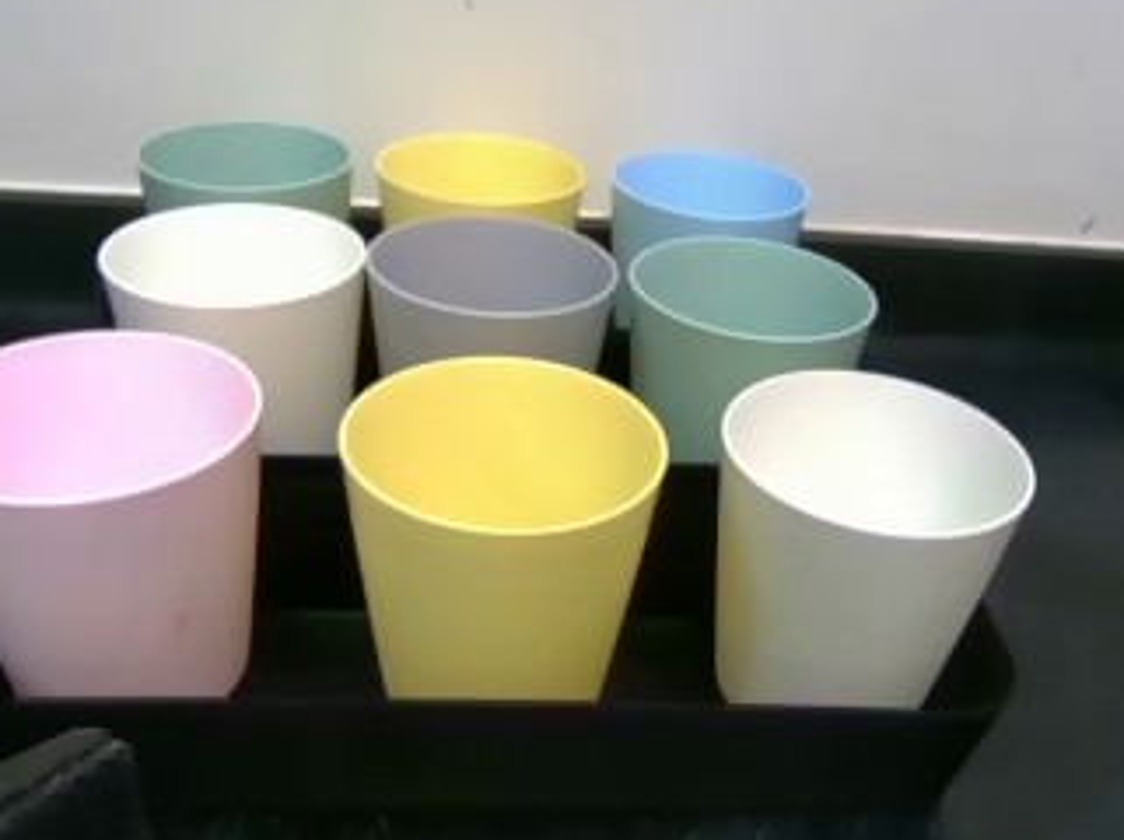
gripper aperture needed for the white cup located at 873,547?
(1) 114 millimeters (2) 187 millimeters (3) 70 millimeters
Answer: 3
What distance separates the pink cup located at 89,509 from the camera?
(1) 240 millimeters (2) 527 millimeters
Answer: 1
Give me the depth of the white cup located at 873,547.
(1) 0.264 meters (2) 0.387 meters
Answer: 1
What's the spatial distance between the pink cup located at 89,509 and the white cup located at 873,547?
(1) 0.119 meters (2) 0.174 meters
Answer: 2
